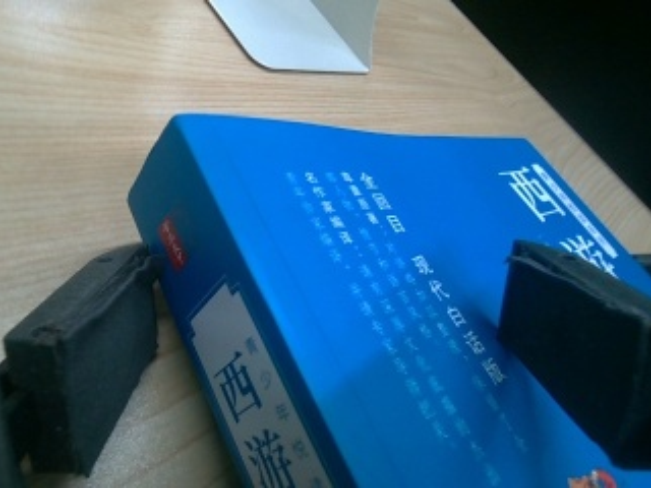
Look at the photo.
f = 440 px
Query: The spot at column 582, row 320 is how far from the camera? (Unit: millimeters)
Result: 74mm.
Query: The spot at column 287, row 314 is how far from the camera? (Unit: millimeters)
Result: 67mm.
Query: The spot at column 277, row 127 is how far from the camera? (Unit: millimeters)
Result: 92mm.
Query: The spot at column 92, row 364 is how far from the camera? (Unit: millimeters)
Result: 62mm.
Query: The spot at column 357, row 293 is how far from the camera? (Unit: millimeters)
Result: 77mm.
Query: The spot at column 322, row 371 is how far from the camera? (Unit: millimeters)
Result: 64mm.
